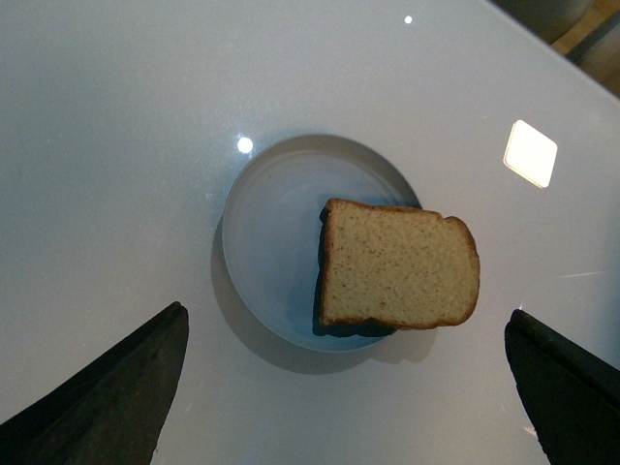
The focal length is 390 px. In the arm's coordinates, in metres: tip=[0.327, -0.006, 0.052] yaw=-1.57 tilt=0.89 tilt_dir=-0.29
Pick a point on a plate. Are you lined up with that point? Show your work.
Plate: pixel (271, 232)
Spot straight below the gripper: (213, 348)
Error right in the image ≈ 0.039 m
Error up in the image ≈ 0.100 m
Image right, in the arm's axes = (cos(yaw), sin(yaw)) = (cos(-1.57), sin(-1.57)) = (0.001, -1.000)
Image up, in the arm's axes = (-sin(yaw), cos(yaw)) = (1.000, 0.001)
Move = error right × image right + error up × image up = 0.039 × (0.001, -1.000) + 0.100 × (1.000, 0.001) = (0.100, -0.039) m
Goal = tip + move = (0.327, -0.006) + (0.100, -0.039) = (0.427, -0.045) m
Length of the move = √(0.100² + (-0.039)²) = 0.107 m
Lined up (within 0.02 m)? 0.107 ≥ 0.02, so no
